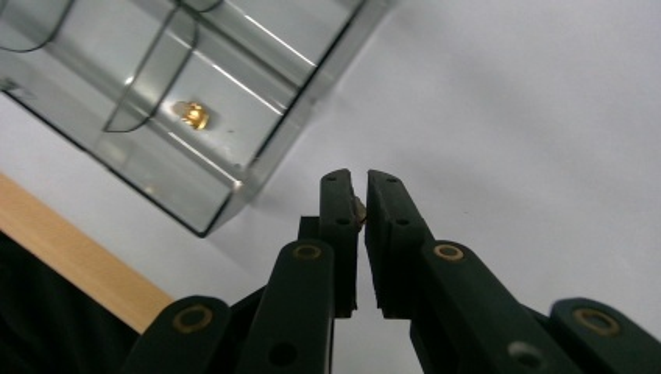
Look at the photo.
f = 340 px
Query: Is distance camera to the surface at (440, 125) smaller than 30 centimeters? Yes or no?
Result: Yes
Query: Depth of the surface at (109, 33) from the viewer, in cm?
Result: 15.2 centimeters
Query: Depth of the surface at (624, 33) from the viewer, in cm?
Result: 13.6 centimeters
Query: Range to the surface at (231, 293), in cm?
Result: 16.9 centimeters
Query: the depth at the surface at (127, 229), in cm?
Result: 16.8 centimeters
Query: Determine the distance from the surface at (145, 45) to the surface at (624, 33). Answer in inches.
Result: 8.0 inches
